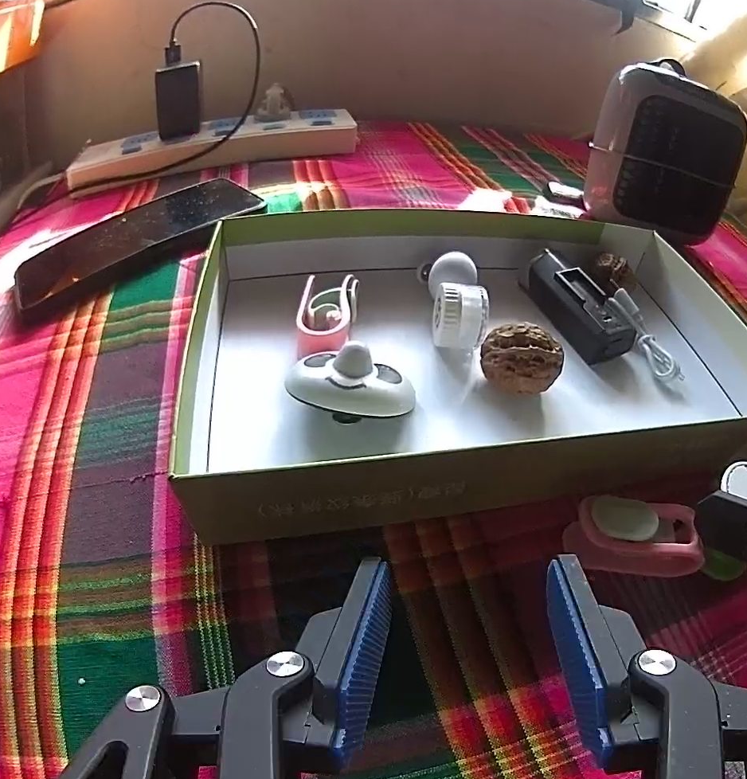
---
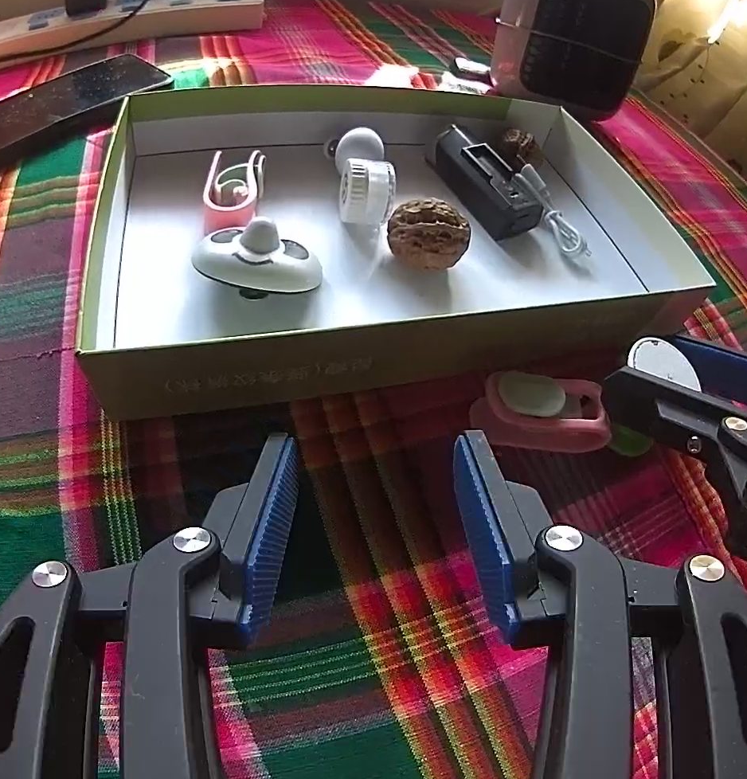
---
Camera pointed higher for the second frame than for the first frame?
No
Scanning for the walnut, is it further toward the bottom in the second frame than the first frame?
No
